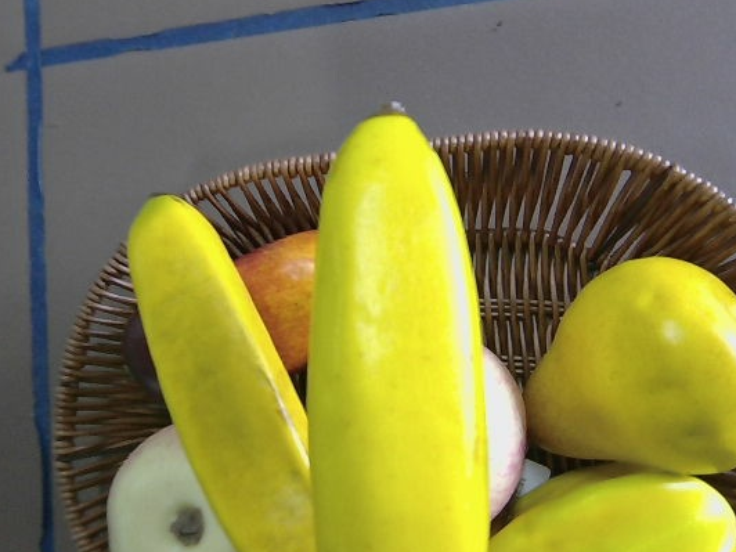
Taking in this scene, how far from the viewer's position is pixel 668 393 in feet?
0.68

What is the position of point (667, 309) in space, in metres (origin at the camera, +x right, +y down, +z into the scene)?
(0.098, 0.011, 0.213)

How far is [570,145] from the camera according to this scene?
0.25 metres

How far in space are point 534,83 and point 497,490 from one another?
18.0 centimetres

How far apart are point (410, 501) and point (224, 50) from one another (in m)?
0.28

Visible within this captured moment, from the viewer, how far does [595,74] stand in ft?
0.95

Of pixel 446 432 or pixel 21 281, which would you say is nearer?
pixel 446 432

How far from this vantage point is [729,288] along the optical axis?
0.25 meters

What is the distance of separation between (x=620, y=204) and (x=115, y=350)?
0.23m

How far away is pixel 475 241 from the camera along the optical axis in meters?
0.28

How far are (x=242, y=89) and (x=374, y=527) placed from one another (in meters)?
0.27

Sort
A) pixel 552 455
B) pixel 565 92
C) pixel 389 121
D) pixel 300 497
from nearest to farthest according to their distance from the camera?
pixel 389 121
pixel 300 497
pixel 552 455
pixel 565 92

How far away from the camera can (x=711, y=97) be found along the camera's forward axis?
28.3 centimetres

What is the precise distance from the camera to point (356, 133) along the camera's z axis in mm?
121

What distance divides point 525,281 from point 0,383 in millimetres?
276

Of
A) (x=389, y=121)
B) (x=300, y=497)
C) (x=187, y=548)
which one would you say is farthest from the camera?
(x=187, y=548)

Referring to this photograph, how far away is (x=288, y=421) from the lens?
20.1 cm

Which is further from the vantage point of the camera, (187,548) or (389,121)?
(187,548)

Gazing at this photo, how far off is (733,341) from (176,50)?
0.28 metres

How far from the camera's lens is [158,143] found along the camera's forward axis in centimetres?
32.5

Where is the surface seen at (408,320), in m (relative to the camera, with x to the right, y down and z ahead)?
(0.006, 0.007, 0.099)

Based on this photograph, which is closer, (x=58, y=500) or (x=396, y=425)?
(x=396, y=425)

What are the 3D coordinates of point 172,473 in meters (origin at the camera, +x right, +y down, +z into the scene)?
(-0.073, 0.074, 0.235)
